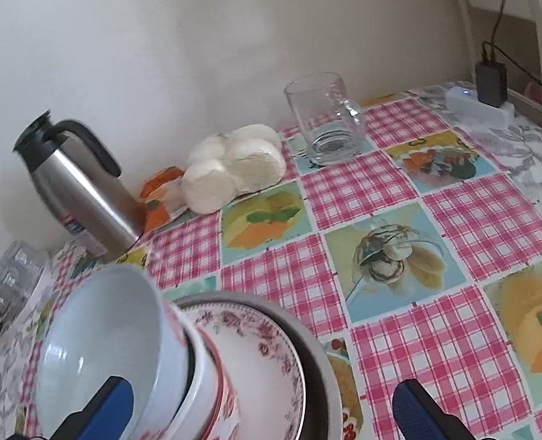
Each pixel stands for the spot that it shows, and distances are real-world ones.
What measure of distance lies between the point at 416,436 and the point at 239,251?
31.2 centimetres

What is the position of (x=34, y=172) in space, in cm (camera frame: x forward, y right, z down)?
(38.7, -36.4, -9.7)

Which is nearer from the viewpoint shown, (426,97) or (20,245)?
(426,97)

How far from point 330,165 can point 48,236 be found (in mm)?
706

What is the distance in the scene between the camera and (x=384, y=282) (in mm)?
267

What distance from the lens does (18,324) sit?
49.9 centimetres

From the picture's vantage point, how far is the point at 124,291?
158 mm

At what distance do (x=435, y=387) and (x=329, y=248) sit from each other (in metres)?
0.177

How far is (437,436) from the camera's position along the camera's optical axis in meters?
0.061

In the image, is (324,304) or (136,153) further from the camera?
(136,153)

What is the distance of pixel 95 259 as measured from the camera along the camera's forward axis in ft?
1.723

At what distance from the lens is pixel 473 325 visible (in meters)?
0.204

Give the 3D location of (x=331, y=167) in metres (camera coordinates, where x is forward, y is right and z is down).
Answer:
(0.431, 0.083, -0.076)

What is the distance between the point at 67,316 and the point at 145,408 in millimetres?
105

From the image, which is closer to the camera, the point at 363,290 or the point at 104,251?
the point at 363,290

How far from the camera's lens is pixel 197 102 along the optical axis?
0.562m

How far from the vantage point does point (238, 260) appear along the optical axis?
0.362 m
